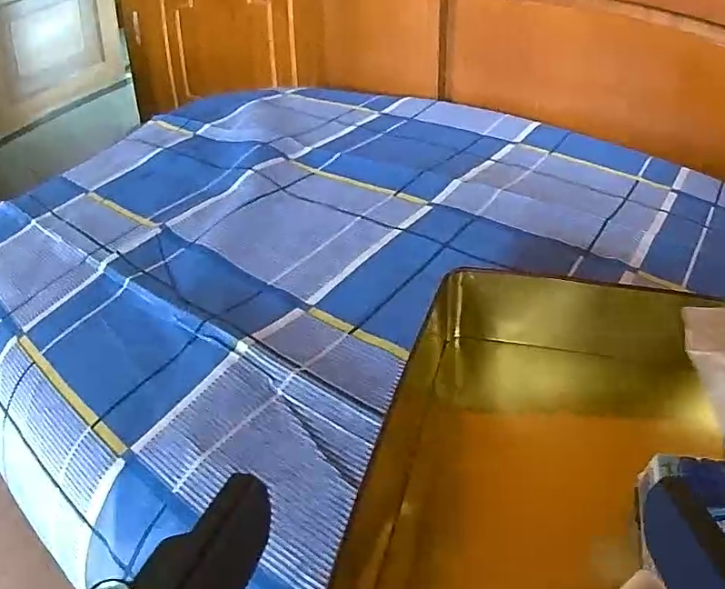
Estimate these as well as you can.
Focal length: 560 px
In camera coordinates, the gold tray at 424,365 has a depth of 267 millimeters.
Measured from the camera, the plaid cloth at 279,256 is 413 millimeters away.
Seen from the camera, the surface at 293,351 lies at a depth of 331 millimeters.
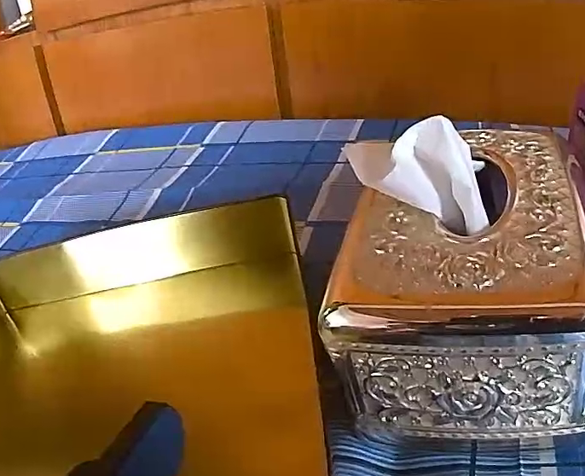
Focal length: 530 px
In camera coordinates, the surface at 490,159 has a depth of 257 millimeters.
Measured from the camera, the white tissue at 431,168 is 217 millimeters away.
Seen from the camera, the silver embossed tissue box at 466,304 lies at a depth of 183 millimeters.
